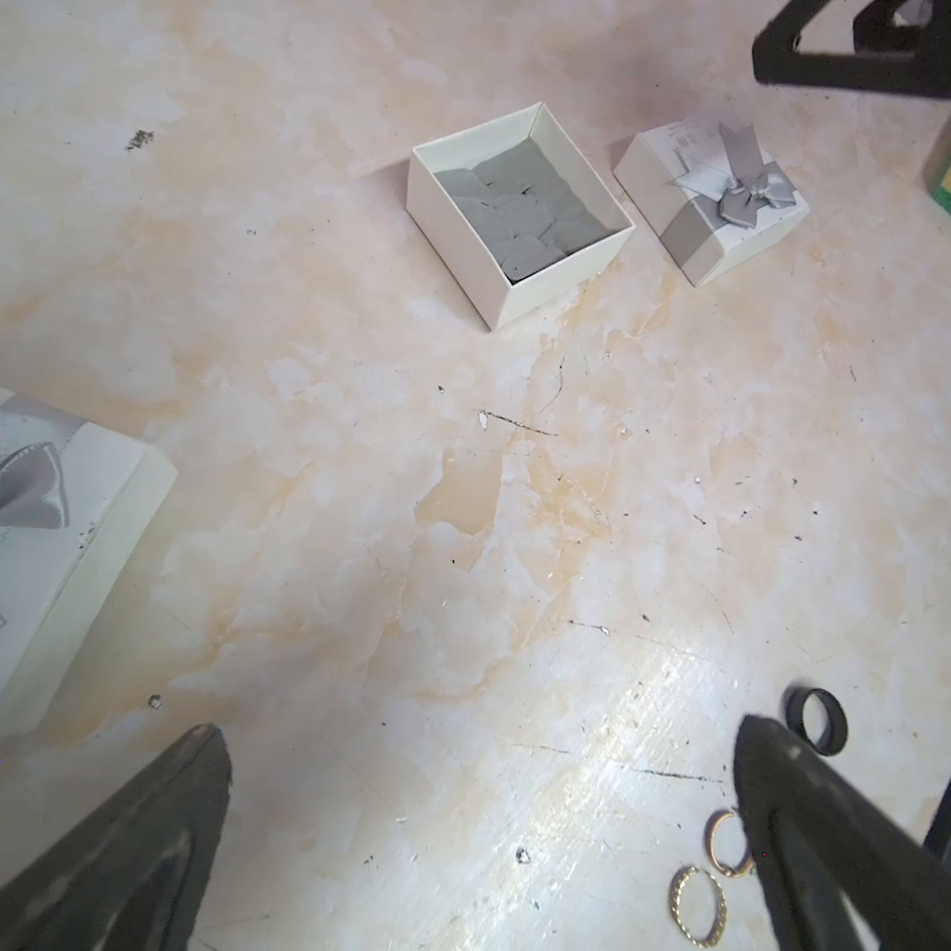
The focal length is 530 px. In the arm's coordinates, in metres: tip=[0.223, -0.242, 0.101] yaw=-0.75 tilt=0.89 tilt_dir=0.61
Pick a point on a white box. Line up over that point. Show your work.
White box: at (504, 299)
Spot straight below the gripper: (408, 724)
Gap right in the picture ≈ 0.031 m
Gap up in the picture ≈ 0.152 m
Picture right, in the arm's axes = (cos(yaw), sin(yaw)) = (cos(-0.75), sin(-0.75)) = (0.732, -0.682)
Picture up, in the arm's axes = (-sin(yaw), cos(yaw)) = (0.682, 0.732)
Move = gap right × picture right + gap up × picture up = 0.031 × (0.732, -0.682) + 0.152 × (0.682, 0.732) = (0.126, 0.090) m
New position = tip + move = (0.223, -0.242) + (0.126, 0.090) = (0.349, -0.152) m
Distance to move = √(0.126² + 0.090²) = 0.155 m
Lined up to begin with (within 0.02 m)? 0.155 ≥ 0.02, so no
